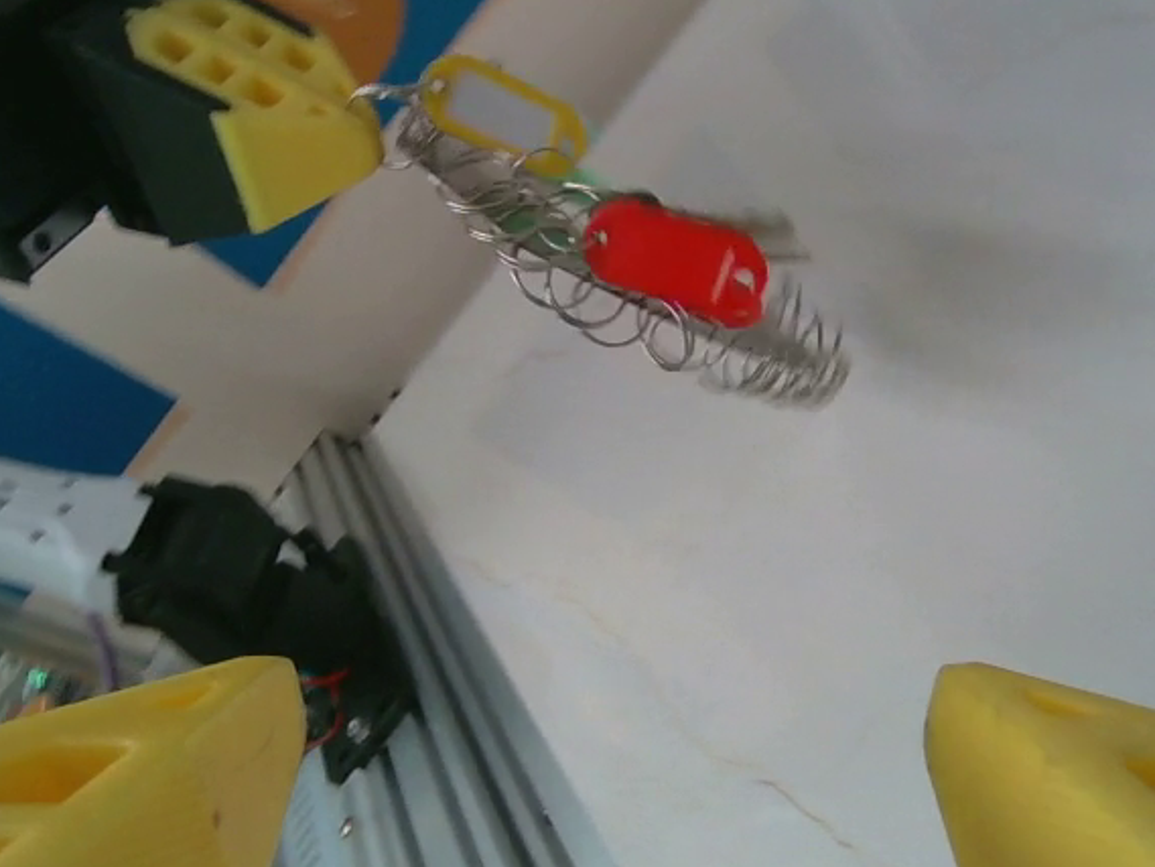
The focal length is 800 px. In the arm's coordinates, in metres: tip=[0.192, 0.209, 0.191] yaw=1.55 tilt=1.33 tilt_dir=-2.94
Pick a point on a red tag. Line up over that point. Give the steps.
Red tag: at (672, 260)
Going straight down, the gripper lands: below the picture
Offset right in the picture ≈ -0.007 m
Offset up in the picture ≈ 0.128 m
Picture right, in the arm's axes = (cos(yaw), sin(yaw)) = (cos(1.55), sin(1.55)) = (0.021, 1.000)
Picture up, in the arm's axes = (-sin(yaw), cos(yaw)) = (-1.000, 0.021)
Move = offset right × picture right + offset up × picture up = -0.007 × (0.021, 1.000) + 0.128 × (-1.000, 0.021) = (-0.128, -0.004) m
New position = tip + move = (0.192, 0.209) + (-0.128, -0.004) = (0.064, 0.205) m
Distance to move = √((-0.128)² + (-0.004)²) = 0.128 m
Lined up before the move (within 0.02 m)? 0.128 ≥ 0.02, so no
